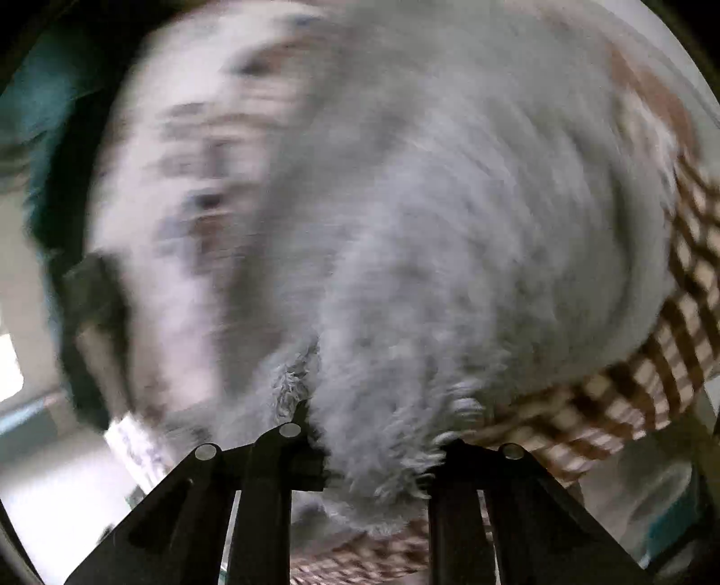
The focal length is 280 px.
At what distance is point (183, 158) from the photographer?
0.164 metres

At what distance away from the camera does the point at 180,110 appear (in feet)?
0.537

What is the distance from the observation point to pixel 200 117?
15.3cm

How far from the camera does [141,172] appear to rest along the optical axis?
198mm

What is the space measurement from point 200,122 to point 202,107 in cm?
1.6

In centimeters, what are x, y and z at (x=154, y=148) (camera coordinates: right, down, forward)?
(-20.2, -15.5, 18.5)

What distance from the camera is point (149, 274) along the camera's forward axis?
205 millimetres

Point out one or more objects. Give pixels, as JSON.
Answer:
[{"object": "grey pants", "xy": [450, 225]}]

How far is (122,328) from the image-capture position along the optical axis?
0.853 feet

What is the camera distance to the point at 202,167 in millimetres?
158

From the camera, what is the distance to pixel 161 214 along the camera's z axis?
7.25 inches

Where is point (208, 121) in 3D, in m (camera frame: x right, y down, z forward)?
(-0.112, -0.137, 0.150)
